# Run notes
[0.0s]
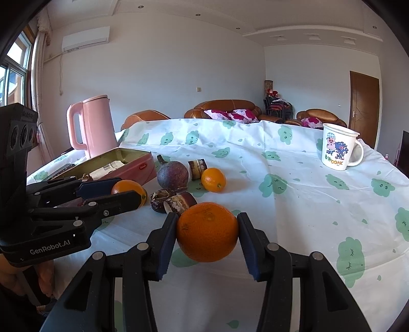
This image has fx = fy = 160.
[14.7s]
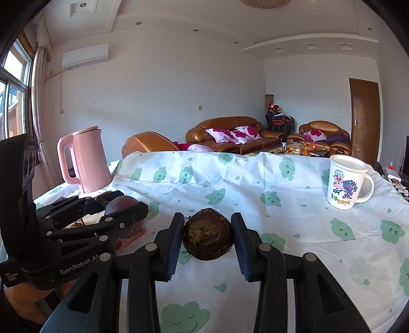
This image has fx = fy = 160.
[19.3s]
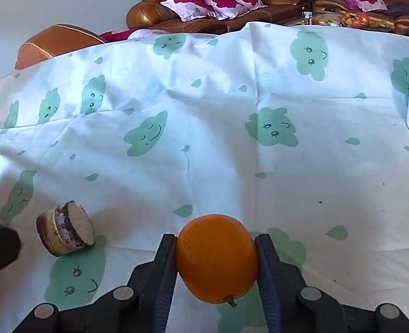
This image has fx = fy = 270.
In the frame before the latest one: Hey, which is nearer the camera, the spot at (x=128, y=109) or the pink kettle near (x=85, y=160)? pink kettle near (x=85, y=160)
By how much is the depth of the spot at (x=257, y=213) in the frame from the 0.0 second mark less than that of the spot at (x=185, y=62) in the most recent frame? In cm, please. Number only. 12.0
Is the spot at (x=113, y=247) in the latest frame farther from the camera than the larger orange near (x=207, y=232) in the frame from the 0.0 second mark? yes
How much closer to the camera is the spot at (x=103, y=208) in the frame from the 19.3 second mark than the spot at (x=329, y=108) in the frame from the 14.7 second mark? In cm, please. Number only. 256.3
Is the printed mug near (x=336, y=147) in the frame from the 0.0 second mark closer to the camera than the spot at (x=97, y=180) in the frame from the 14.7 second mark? yes
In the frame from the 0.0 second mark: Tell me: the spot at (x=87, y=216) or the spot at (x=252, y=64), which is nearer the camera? spot at (x=87, y=216)
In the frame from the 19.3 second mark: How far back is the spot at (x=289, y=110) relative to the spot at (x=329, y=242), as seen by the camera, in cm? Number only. 11.0
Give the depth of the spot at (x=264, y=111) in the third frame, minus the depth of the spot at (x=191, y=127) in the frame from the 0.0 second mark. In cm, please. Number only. -23.8
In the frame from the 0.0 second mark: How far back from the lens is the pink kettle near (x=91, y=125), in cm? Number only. 41.0
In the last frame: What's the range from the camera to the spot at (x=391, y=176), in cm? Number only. 16.9
